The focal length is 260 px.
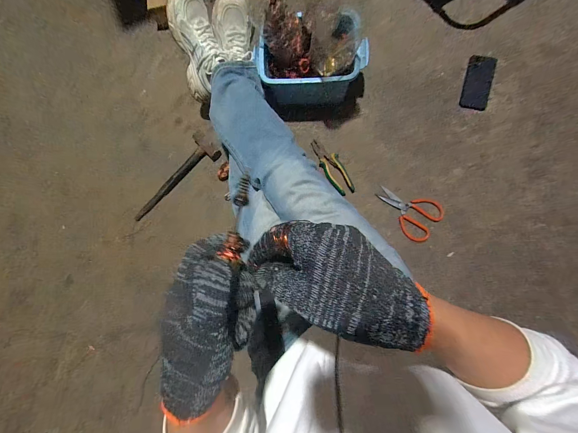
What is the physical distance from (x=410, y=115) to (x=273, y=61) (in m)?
0.42

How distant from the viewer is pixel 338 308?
0.18 metres

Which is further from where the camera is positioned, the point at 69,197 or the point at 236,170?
the point at 69,197

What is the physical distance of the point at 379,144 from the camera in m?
0.78

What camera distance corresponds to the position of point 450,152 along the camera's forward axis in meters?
0.74

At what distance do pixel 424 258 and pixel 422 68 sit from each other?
56.1cm

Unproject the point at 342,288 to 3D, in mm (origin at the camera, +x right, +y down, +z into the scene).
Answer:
(36, 49, 176)

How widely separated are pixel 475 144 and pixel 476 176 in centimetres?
8.8

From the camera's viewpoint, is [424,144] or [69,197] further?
[69,197]

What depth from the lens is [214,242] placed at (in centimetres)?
21.9

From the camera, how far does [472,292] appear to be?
689 millimetres

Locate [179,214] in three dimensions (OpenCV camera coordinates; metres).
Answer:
(-0.366, -0.005, 0.858)

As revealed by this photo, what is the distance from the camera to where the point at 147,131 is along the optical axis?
34.01 inches

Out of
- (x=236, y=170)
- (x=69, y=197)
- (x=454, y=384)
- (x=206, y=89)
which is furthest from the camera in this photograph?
(x=69, y=197)

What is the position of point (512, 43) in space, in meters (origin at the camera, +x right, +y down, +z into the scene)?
(0.618, -0.479, 0.732)

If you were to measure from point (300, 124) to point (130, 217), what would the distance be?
636mm

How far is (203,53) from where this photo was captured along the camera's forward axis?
65.1cm

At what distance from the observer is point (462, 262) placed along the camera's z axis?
0.69 metres

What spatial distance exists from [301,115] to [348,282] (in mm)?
727

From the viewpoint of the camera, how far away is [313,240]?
7.37 inches

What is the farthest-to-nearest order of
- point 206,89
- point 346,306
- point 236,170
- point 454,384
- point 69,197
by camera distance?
point 69,197, point 206,89, point 236,170, point 454,384, point 346,306

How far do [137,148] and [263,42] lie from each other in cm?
52.7

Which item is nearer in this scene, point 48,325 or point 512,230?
point 512,230
